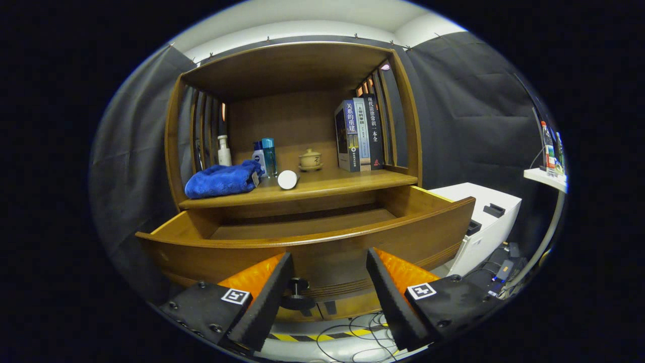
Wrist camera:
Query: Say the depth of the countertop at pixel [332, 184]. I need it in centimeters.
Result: Estimated at 34.6 cm.
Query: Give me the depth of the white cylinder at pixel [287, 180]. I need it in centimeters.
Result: Close to 32.3 cm.
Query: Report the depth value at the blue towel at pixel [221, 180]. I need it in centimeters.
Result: It's roughly 30.7 cm from the lens.
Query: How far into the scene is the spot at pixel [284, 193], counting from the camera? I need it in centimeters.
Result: 30.5 cm from the camera.
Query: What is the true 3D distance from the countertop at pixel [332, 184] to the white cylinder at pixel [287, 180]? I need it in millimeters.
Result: The distance is about 93 mm.
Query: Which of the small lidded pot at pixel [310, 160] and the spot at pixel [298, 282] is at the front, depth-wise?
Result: The spot at pixel [298, 282] is closer to the camera.
